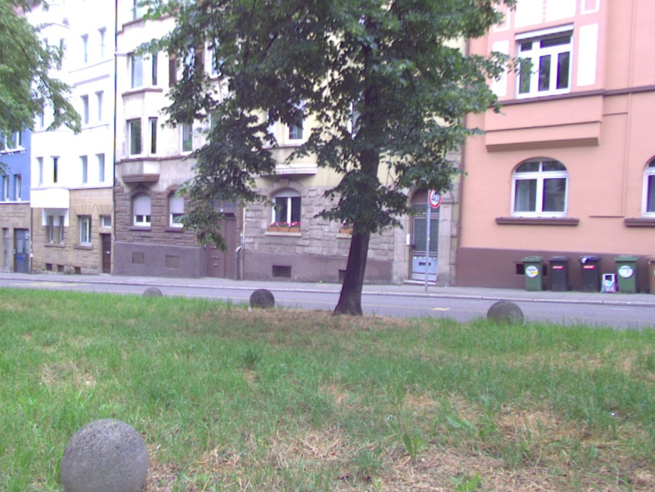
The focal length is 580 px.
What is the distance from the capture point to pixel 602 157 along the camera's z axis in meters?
16.3

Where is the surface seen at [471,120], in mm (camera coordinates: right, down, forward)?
(4183, -3628, 18114)

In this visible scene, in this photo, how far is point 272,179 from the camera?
22521mm

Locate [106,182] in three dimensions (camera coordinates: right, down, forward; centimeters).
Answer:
(-1112, -313, 2797)

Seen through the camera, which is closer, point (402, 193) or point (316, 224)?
point (402, 193)

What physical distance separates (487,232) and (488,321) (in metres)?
11.9

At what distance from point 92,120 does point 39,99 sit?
19129mm

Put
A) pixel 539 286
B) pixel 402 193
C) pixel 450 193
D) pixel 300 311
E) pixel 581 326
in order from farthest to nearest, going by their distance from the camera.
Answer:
pixel 450 193
pixel 539 286
pixel 402 193
pixel 300 311
pixel 581 326

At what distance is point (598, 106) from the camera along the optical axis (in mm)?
16336

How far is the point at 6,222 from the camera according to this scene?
34104mm

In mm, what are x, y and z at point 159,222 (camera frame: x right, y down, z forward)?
(-7754, -1042, 25914)

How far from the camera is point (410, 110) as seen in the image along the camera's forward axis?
7.11 m

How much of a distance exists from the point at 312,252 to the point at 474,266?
575cm

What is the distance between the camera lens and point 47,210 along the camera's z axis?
31553 mm

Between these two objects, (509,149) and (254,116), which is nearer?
(254,116)

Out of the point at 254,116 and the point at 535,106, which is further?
the point at 535,106

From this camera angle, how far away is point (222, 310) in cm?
712

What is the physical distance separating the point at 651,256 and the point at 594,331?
10.7 metres

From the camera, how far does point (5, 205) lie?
33.7 metres

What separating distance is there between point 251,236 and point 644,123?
13123 mm

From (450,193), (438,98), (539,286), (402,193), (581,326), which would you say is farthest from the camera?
(450,193)

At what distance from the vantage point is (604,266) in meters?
15.8

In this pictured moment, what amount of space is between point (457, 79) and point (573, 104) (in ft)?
33.5
